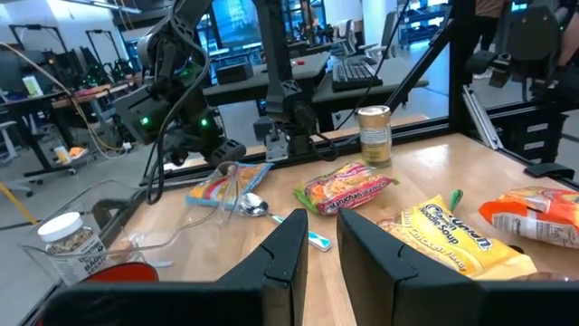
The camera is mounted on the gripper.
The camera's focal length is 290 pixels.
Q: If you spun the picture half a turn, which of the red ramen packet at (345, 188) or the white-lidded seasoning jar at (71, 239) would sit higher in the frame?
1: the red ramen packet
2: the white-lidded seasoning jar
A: 2: the white-lidded seasoning jar
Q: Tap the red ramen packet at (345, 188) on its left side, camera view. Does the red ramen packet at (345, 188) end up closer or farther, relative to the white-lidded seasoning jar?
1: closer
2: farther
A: 2: farther
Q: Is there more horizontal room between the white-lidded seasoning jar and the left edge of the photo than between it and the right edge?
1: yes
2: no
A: 2: no
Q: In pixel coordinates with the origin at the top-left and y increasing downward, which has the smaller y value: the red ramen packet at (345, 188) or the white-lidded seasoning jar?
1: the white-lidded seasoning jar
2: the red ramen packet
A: 2: the red ramen packet
